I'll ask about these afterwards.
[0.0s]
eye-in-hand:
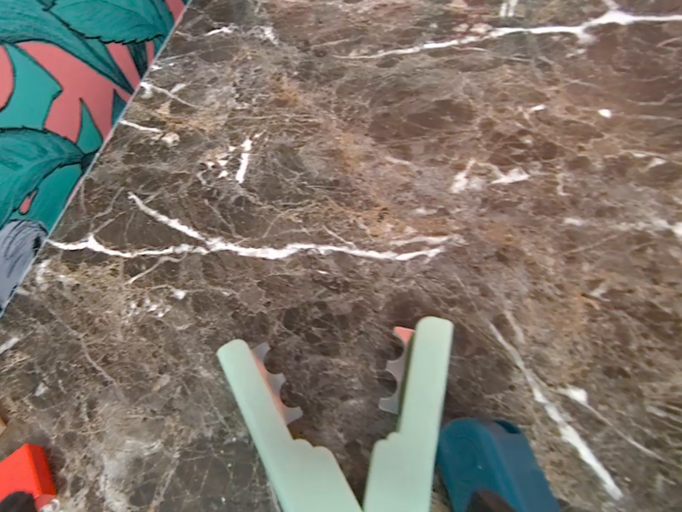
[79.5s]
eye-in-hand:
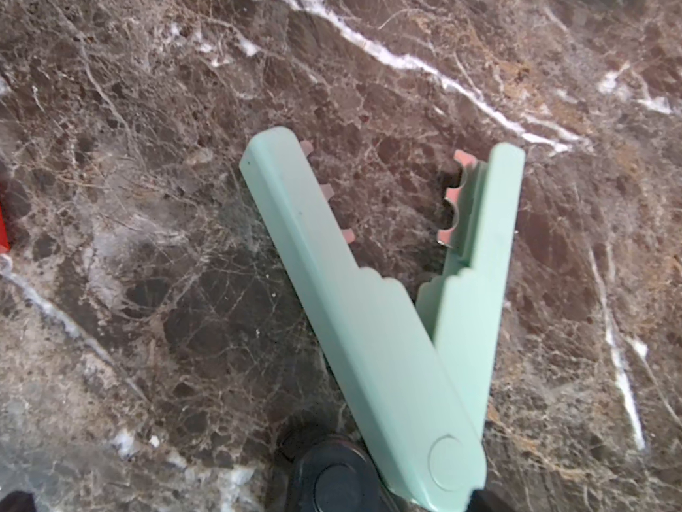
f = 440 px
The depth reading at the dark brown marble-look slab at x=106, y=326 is 14.9 cm.
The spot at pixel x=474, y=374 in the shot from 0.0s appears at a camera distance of 24.4 cm.
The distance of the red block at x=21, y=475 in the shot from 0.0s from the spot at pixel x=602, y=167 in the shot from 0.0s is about 37.2 cm.
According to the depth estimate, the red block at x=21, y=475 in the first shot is 20.8 cm from the camera.
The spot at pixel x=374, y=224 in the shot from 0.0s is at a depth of 29.1 cm.
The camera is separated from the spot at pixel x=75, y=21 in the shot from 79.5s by 16.8 cm.
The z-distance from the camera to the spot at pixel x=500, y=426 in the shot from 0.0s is 21.1 cm.
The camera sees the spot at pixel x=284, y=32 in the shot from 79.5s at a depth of 20.4 cm.
